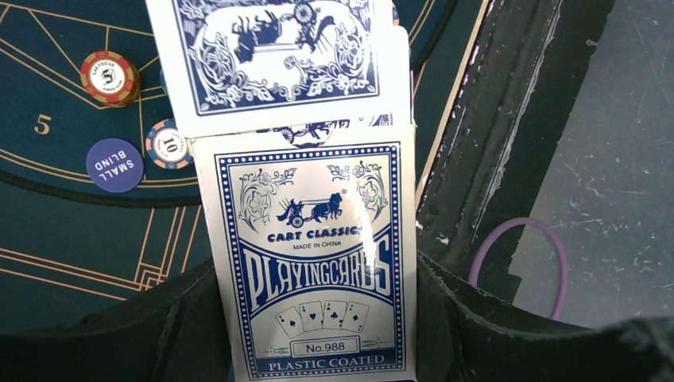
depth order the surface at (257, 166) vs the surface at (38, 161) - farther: the surface at (38, 161)
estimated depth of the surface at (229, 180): 4 inches
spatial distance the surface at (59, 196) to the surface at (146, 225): 3 inches
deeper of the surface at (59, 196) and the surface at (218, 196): the surface at (59, 196)
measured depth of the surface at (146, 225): 12 inches
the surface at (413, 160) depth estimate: 4 inches
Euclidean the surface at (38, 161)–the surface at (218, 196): 12 inches
